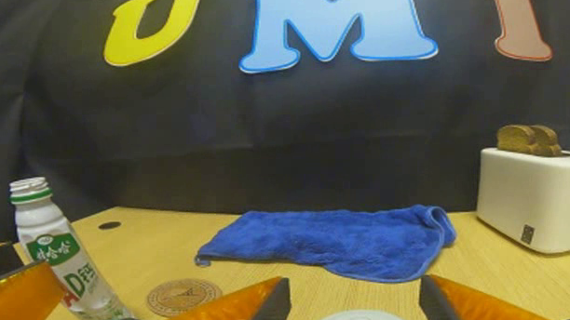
depth of the spot at pixel <169, 18>:
636mm.
estimated depth of the spot at pixel <559, 170>:
244mm.
viewer distance to the spot at pixel <77, 159>:
715mm.
